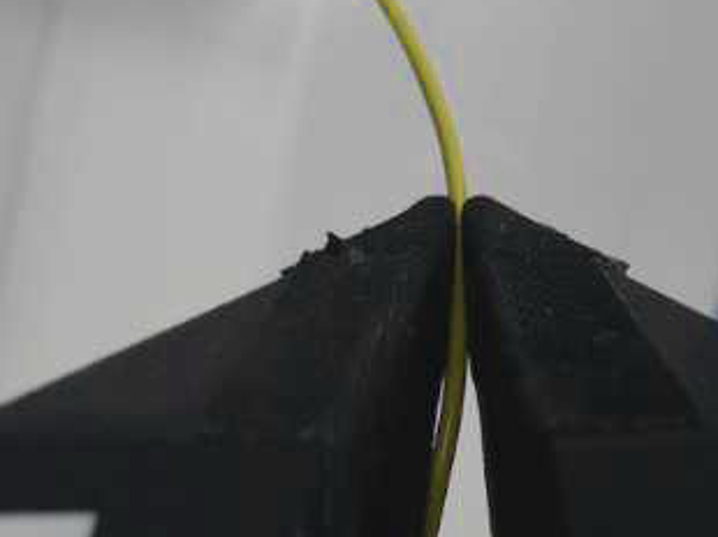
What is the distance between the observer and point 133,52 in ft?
0.830

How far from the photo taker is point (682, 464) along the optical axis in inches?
2.92

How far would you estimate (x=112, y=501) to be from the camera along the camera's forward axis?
72 millimetres

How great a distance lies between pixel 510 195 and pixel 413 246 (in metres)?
0.123

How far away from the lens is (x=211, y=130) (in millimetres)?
254

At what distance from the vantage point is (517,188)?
10.12 inches

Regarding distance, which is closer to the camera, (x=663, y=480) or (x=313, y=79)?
(x=663, y=480)

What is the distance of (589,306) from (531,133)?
0.149m

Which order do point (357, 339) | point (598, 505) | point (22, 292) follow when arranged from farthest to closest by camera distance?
point (22, 292) > point (357, 339) > point (598, 505)

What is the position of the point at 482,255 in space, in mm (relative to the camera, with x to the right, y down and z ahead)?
(11, -1, 136)

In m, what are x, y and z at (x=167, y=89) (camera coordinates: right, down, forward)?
(-0.033, -0.031, 0.253)

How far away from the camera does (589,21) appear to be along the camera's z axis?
0.847ft

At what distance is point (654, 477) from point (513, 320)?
1.43 inches

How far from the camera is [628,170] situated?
25.9 centimetres

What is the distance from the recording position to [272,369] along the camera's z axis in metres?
0.091

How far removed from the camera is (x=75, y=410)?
8.2 cm

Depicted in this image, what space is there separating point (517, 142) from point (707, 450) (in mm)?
185

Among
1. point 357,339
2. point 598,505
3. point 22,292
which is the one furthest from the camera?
point 22,292

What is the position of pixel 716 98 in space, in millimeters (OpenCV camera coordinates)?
(64, -31, 261)

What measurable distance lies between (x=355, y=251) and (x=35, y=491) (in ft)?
0.202

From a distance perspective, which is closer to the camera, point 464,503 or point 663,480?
point 663,480

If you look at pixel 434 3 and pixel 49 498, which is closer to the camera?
pixel 49 498

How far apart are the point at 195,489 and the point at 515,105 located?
0.192 metres
